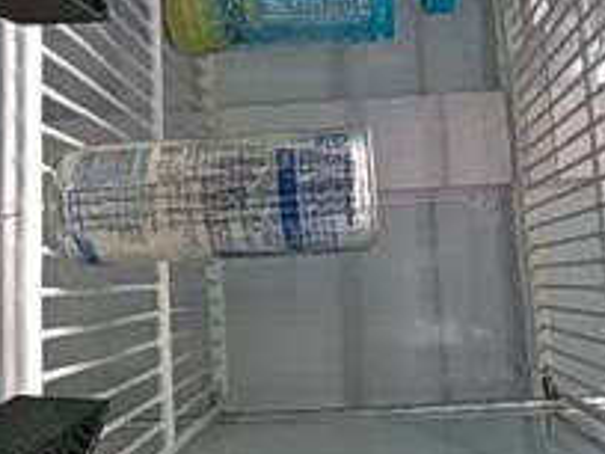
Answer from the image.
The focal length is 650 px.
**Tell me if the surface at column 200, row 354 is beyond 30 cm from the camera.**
yes

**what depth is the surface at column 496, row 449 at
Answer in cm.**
40.8 cm

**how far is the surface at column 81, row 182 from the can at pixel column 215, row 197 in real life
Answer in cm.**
5.7 cm

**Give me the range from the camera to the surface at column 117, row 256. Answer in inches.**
10.9 in

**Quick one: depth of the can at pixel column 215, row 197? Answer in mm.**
262 mm

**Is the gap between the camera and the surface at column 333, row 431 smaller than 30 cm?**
no

